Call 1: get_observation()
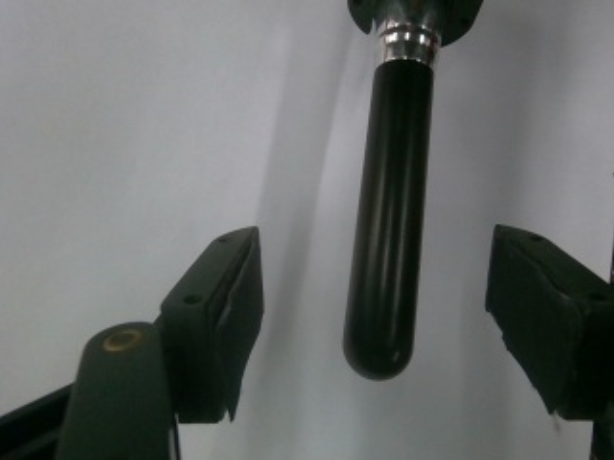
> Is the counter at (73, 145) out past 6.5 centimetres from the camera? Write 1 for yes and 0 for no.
1
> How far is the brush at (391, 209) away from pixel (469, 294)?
7.0 centimetres
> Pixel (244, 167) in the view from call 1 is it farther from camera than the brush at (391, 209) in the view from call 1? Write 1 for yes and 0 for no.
1
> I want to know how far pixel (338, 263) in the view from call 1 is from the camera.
14.6 centimetres
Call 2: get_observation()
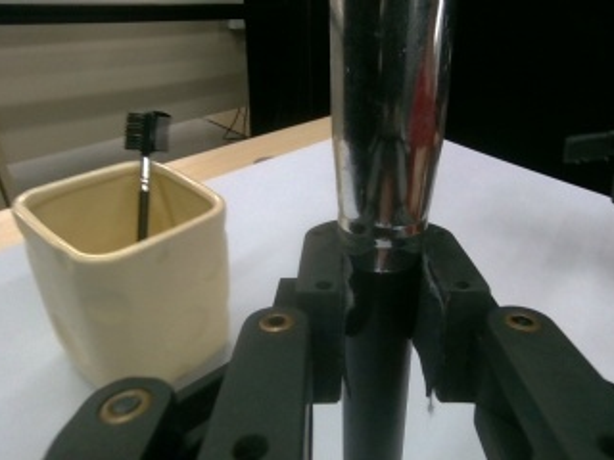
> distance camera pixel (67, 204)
23.3 centimetres
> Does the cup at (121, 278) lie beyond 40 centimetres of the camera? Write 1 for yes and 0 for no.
0
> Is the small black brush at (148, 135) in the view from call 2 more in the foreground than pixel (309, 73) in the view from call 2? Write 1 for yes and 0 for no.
1
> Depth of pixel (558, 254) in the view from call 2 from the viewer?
40.3 centimetres
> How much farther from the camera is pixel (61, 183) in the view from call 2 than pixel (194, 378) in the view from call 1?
15.9 centimetres
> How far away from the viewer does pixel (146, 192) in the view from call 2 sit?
25.0 centimetres
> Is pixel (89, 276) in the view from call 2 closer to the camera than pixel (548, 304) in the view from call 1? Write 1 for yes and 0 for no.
0
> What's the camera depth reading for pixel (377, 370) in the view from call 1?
9.0 centimetres
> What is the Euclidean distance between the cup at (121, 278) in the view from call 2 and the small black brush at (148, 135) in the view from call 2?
10.0 centimetres
